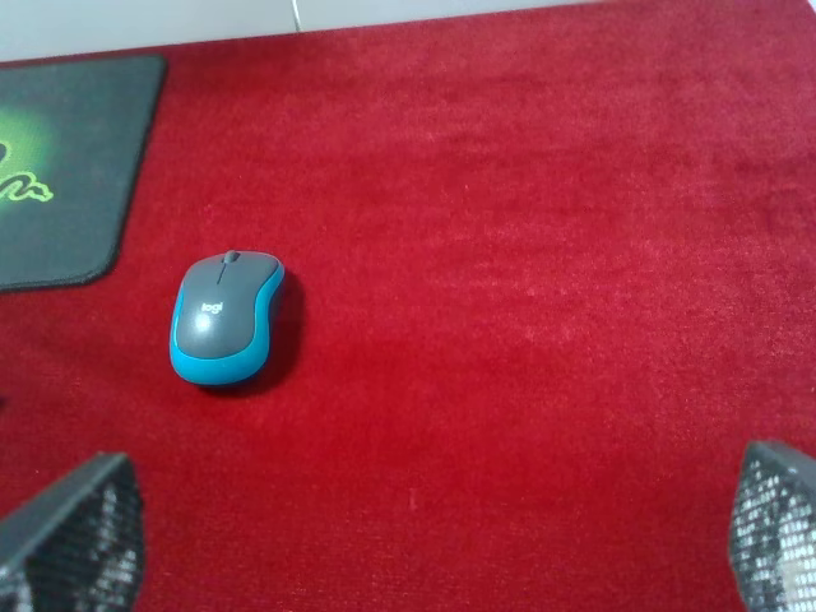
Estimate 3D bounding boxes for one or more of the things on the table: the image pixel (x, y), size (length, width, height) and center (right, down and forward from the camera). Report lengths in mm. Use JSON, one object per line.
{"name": "blue gray computer mouse", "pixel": [221, 323], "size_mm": [82, 53, 38], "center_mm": [-100, 8, 436]}

